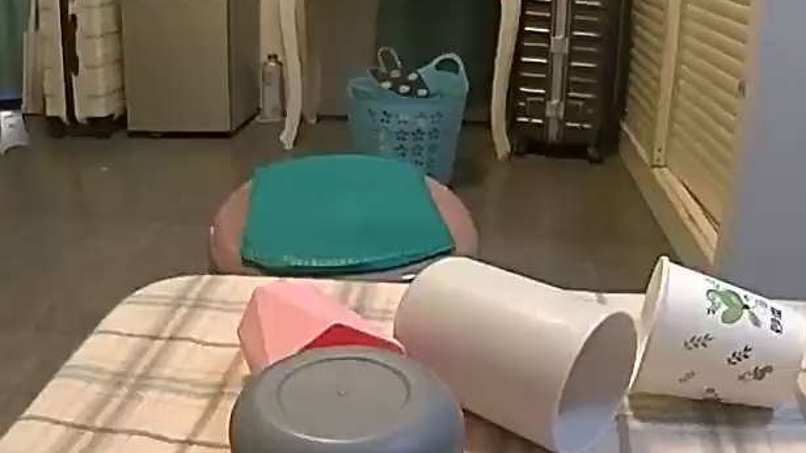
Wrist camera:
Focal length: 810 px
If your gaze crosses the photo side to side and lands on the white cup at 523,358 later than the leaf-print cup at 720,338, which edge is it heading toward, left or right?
left

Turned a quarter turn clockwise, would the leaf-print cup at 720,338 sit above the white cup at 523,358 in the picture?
no

